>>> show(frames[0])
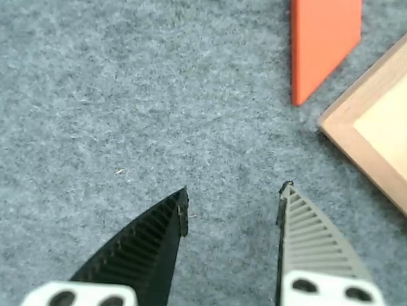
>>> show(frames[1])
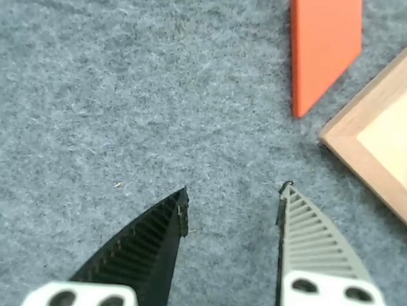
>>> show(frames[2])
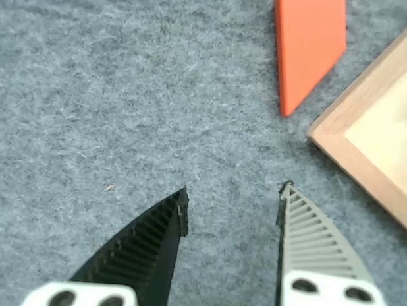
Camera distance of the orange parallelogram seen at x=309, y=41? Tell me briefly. About 116 mm.
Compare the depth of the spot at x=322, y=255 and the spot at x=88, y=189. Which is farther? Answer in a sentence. It would be the spot at x=88, y=189.
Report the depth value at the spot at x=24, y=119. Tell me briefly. Close to 136 mm.
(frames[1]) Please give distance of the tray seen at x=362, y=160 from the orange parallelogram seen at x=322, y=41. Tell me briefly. Just about 51 mm.
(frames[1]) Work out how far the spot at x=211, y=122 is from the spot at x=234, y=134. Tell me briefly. Approximately 12 mm.
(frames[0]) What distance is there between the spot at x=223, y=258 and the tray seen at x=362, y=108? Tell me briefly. Approximately 94 mm.
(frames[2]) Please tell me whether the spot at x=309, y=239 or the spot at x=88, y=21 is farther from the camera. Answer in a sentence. The spot at x=88, y=21 is further away.
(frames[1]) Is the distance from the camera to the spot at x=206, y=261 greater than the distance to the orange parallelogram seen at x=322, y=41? Yes
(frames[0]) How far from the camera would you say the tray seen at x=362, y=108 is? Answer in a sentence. It's 124 mm away.
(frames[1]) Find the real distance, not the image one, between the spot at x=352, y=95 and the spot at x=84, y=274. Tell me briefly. About 122 mm, straight-line.
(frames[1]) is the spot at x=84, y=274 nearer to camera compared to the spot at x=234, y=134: Yes
